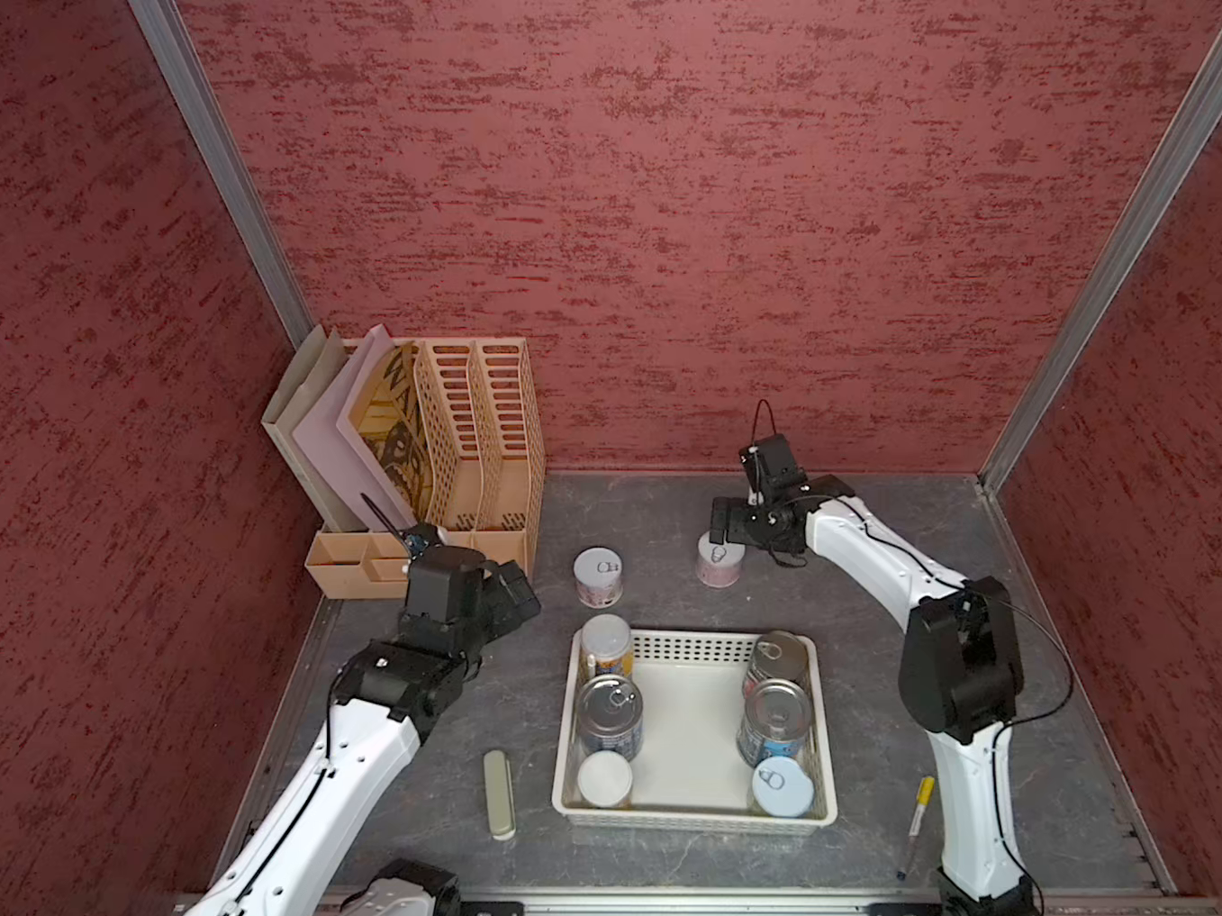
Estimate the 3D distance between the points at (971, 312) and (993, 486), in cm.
39.7
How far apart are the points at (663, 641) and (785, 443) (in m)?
0.331
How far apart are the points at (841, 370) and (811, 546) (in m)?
0.486
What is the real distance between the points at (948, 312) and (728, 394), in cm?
36.4
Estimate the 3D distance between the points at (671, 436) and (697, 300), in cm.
27.7
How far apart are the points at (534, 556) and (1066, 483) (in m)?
0.884
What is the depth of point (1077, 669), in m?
1.038
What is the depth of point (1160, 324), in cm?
86.8
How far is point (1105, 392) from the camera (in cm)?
96.8
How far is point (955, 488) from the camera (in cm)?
122.5
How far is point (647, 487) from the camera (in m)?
1.215
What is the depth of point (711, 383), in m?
1.114
